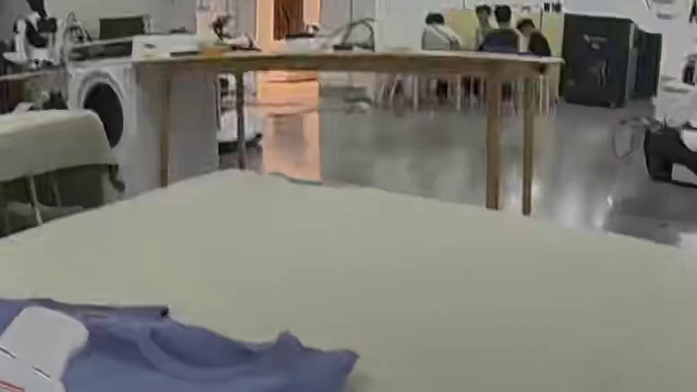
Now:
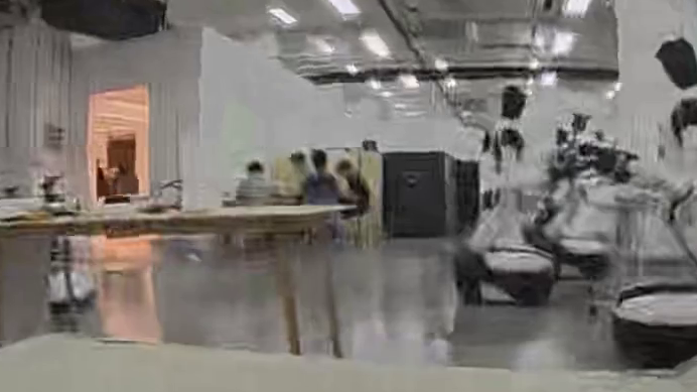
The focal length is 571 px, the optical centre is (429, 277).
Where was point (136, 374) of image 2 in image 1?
[341, 221]
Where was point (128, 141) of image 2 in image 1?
out of view
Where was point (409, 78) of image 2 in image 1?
out of view
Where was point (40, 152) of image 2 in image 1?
out of view
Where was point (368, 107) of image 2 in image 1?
out of view
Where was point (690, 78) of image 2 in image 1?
out of view
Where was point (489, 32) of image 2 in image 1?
out of view
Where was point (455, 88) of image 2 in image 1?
out of view
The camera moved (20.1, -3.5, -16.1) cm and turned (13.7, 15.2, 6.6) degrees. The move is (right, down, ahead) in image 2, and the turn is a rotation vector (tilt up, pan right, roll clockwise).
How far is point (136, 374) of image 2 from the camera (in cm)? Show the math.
Same point in image 1: (341, 221)
Lens distortion: too large to triangulate
Depth by eye ≈ 107.9 cm
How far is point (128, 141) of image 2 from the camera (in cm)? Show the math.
Same point in image 1: out of view, so can't triangulate
Depth by eye ≈ 714.0 cm
